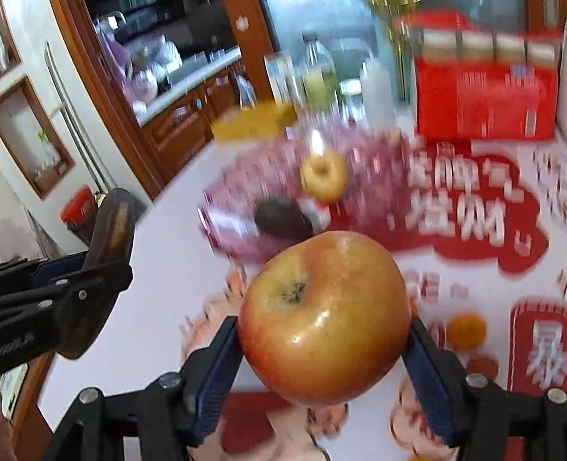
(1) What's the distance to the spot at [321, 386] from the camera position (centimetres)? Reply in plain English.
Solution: From the viewpoint of this photo, the spot at [321, 386] is 8.4 cm away.
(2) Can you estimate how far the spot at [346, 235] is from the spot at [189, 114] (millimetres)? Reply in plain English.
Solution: As the crow flies, the spot at [189, 114] to the spot at [346, 235] is 1644 mm.
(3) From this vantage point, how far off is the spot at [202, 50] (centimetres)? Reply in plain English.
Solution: Looking through the camera, the spot at [202, 50] is about 175.1 cm away.
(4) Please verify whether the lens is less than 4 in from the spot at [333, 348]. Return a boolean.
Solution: True
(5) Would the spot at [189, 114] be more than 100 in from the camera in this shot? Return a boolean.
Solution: False
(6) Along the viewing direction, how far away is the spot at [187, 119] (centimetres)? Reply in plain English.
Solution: The spot at [187, 119] sits 151.5 cm from the camera.
